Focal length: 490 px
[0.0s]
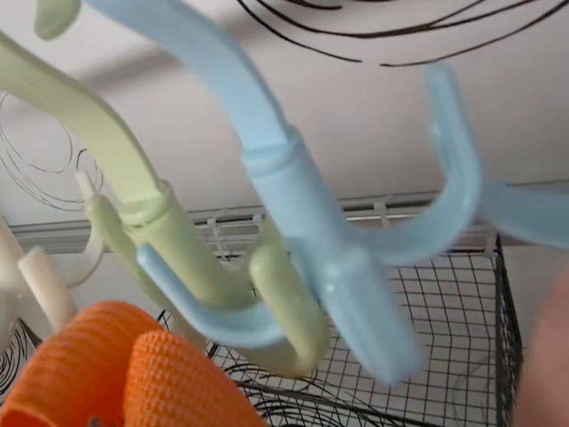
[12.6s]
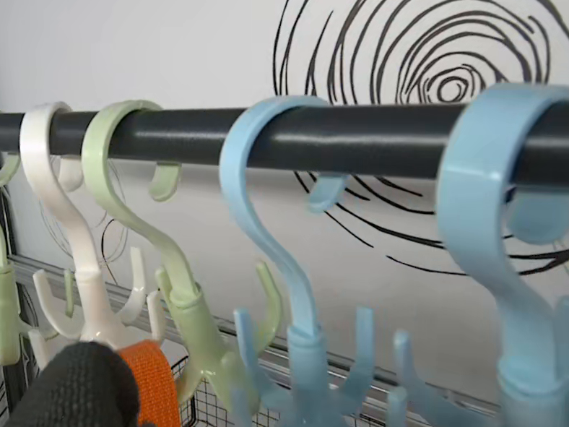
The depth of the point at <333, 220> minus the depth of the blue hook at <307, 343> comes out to 33 cm.
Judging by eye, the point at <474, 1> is 42 cm from the camera.
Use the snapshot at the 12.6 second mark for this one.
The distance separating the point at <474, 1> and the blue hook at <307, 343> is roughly 33 cm.
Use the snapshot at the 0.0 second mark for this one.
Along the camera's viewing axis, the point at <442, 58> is 40 cm out.
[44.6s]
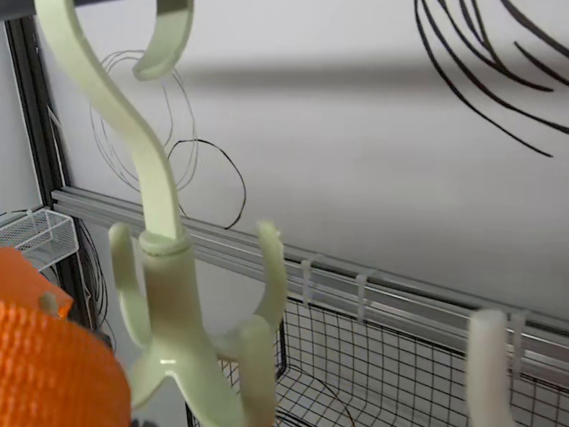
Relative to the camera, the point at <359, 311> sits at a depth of 48 cm.
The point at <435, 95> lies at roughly 42 cm from the camera.
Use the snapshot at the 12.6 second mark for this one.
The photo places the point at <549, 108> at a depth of 13 cm.
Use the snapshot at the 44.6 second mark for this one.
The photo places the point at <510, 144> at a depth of 41 cm.
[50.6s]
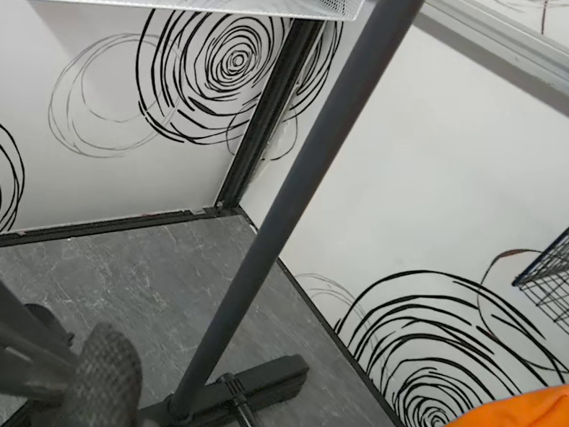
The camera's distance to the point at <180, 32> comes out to 64 cm.
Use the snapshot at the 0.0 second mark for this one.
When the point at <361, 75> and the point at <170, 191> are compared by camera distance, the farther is the point at <361, 75>.
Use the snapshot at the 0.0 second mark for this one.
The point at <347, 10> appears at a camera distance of 39 cm.
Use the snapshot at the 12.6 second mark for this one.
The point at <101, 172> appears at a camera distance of 17 cm.
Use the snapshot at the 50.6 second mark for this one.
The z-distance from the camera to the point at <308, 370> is 66 cm.
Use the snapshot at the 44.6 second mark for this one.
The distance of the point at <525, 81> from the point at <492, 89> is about 2 cm.
